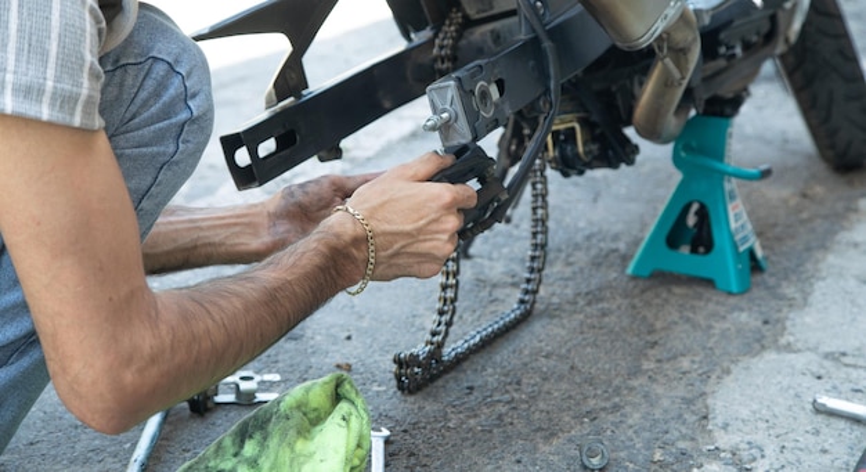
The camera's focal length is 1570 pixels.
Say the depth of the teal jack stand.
2.65 m
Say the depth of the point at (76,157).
1.63 m
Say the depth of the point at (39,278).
1.64 m
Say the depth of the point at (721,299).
2.59 m
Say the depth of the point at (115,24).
1.82 m
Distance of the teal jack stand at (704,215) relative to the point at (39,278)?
1.34 m
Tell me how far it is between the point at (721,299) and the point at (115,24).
1.20 m
